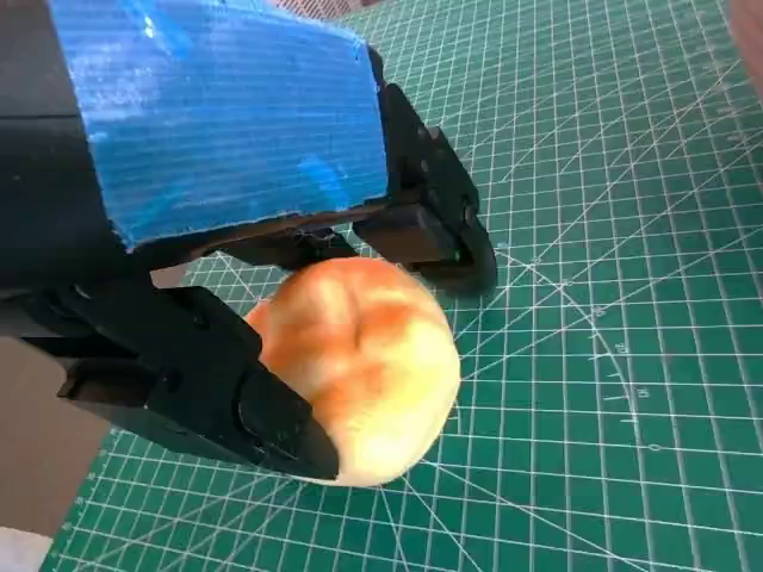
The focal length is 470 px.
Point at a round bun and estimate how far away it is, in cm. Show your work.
Position in the image: (359, 339)
Edge pixels: (317, 265), (413, 463)
Size in pixels = sqrt((413 - 317)^2 + (463 - 265)^2) = 220 px
Actual size: about 6.4 cm
Depth = focal length * actual size / size in pixels = 470 * 6.4 / 220 = 13.7 cm
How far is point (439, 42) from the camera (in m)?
0.301
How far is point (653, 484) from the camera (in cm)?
12.3
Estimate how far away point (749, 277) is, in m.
0.145
